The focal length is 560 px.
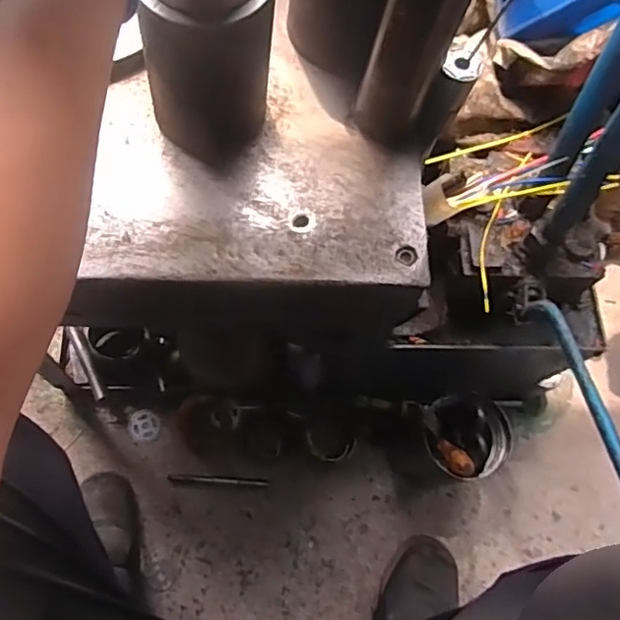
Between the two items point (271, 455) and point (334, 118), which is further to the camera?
point (271, 455)

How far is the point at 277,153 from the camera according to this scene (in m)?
0.566

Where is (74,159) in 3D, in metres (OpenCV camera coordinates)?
(-0.117, -0.074, 0.272)

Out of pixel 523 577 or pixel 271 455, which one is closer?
pixel 523 577

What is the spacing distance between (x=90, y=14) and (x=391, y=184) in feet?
1.137

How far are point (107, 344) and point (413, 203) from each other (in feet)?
1.964

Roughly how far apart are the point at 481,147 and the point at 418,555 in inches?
22.38

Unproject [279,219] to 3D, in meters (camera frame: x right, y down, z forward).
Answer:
(-0.032, -0.085, 0.541)

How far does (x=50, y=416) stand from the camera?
0.859 metres

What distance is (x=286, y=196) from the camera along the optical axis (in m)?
0.551

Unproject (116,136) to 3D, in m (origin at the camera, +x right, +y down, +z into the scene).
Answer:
(-0.193, -0.172, 0.549)

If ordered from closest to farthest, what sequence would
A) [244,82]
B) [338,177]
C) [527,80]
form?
[244,82] < [338,177] < [527,80]

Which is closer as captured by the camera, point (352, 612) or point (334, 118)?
point (334, 118)

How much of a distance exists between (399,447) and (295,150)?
529 mm

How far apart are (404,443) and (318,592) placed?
0.264 metres

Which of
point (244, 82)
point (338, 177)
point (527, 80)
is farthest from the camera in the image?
point (527, 80)

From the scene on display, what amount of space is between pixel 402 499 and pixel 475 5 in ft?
2.278

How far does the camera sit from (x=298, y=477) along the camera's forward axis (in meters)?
0.861

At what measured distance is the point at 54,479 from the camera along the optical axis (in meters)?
0.448

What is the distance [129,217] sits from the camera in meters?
0.519

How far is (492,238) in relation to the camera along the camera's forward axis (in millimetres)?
667

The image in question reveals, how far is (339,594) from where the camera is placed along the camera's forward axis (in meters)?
0.825

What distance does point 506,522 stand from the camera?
90.5 cm
